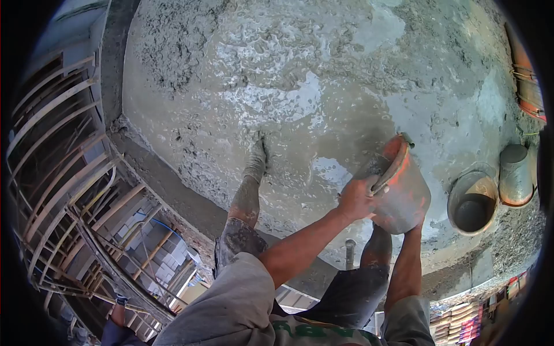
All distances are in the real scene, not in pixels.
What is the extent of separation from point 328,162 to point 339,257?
2.109 ft

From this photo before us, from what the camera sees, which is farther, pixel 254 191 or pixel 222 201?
pixel 222 201

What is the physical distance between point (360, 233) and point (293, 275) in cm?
62.4

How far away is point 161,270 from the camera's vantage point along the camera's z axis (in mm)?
1797

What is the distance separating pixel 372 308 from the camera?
1.053 feet

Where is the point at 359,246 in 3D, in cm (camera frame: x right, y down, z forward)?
(43.3, 40.1, 83.1)

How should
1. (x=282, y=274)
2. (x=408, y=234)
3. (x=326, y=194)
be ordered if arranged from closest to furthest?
1. (x=282, y=274)
2. (x=408, y=234)
3. (x=326, y=194)

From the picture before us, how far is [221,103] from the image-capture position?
2.029ft

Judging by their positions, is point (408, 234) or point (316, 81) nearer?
point (408, 234)

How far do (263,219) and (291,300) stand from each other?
3.286ft

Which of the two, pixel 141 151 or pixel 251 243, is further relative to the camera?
pixel 141 151

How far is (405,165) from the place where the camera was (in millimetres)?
336

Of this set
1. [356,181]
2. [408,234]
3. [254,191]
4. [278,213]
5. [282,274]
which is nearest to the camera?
[282,274]

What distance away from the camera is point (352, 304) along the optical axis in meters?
0.349

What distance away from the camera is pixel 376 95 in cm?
46.1

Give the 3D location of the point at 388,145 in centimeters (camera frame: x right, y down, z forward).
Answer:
(35.4, -8.6, 49.5)

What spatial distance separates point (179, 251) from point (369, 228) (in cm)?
251.3

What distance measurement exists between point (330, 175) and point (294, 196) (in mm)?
217

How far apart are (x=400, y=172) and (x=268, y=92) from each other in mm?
471

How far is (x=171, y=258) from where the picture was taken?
6.413ft

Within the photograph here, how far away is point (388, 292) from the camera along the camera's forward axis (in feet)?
0.960

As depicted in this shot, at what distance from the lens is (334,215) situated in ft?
1.117

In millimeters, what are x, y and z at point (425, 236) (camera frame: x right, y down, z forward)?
(792, 348, 670)
